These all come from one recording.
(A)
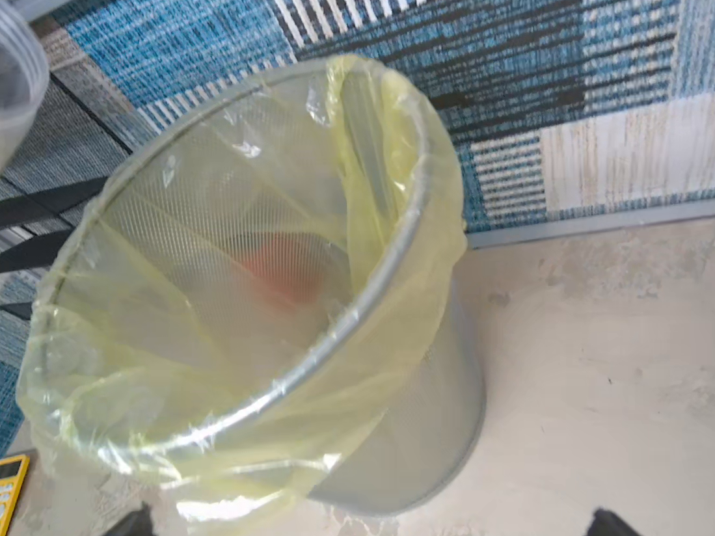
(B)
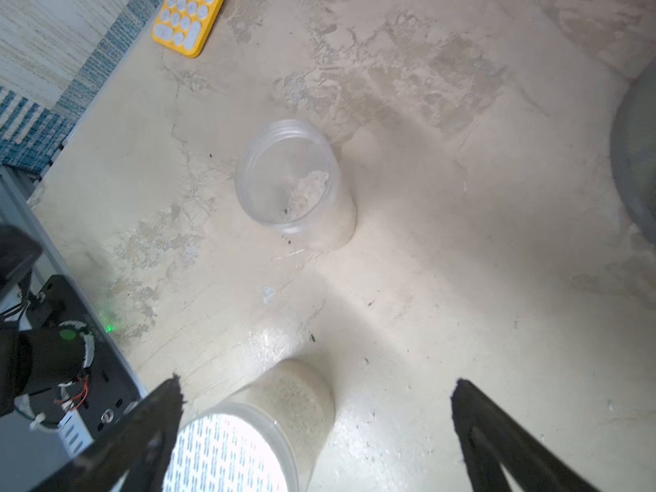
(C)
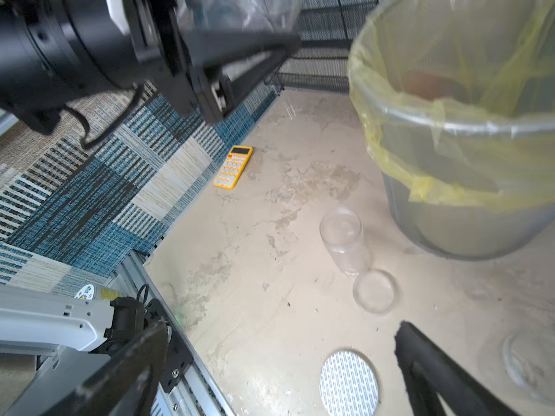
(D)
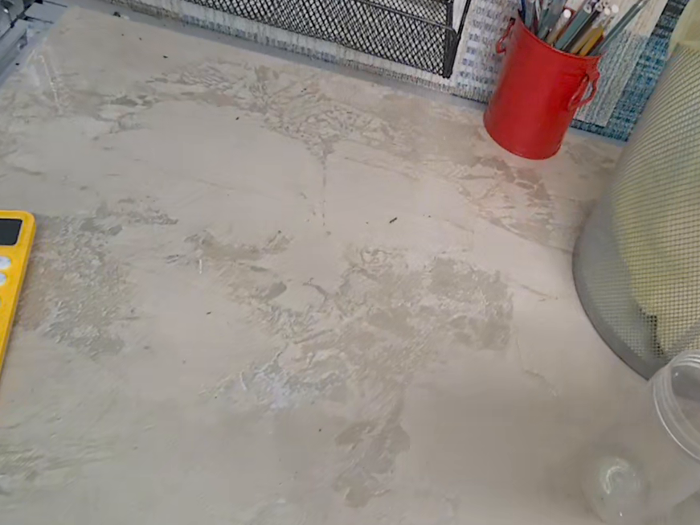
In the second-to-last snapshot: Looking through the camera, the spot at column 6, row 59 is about 13.7 centimetres away.
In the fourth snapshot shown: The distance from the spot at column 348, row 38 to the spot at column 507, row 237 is 26.7 centimetres.
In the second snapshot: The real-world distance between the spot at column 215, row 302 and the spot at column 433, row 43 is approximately 34.1 centimetres.
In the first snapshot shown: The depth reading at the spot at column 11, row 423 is 75.5 centimetres.
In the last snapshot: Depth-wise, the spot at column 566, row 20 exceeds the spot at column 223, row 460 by 13.5 centimetres.
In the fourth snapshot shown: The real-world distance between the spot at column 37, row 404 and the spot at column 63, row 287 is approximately 7.3 centimetres.
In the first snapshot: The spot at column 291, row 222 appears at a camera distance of 41.9 centimetres.
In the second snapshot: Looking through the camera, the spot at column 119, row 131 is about 36.6 centimetres away.
